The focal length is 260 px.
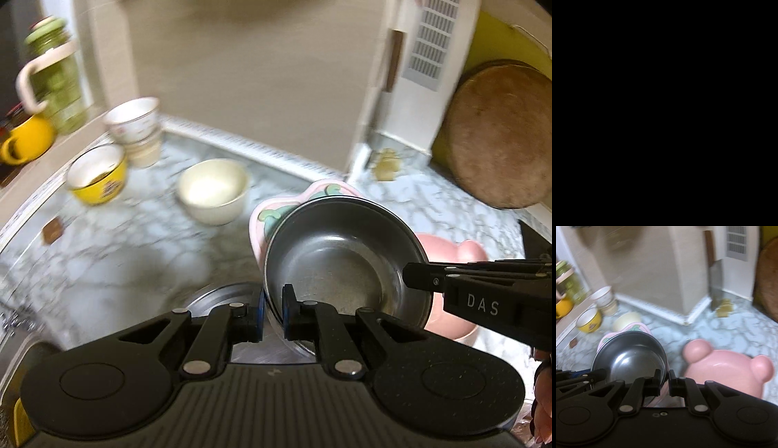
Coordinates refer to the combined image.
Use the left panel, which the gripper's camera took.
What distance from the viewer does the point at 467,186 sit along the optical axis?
49.1cm

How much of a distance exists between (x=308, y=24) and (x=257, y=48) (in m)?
0.085

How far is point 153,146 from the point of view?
0.462m

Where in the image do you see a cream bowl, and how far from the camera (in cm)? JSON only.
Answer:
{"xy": [214, 191], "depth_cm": 44.1}

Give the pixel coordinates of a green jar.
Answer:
(55,76)

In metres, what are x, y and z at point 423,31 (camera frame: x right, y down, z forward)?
(0.291, -0.380, 0.320)

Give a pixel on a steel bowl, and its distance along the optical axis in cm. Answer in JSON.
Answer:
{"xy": [340, 262], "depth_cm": 19.5}

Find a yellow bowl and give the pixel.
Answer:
[98, 176]

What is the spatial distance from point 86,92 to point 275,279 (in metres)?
0.606

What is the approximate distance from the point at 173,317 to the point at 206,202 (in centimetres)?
35.9

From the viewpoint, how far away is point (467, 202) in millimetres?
484

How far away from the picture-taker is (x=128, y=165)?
0.482 metres

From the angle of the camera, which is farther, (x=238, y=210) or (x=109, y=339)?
(x=238, y=210)

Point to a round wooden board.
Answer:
[501,135]

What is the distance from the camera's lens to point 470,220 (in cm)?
44.7

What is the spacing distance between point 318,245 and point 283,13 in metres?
0.293

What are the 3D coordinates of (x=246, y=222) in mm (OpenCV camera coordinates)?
(-42, -11, 404)

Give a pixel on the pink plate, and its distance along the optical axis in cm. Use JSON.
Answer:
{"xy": [272, 210], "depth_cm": 18.2}

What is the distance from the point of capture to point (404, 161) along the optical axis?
53.8cm

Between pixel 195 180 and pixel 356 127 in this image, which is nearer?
pixel 356 127

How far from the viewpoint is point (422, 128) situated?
1.540 feet

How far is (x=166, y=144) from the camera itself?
1.675 feet

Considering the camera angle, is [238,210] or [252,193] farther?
[252,193]
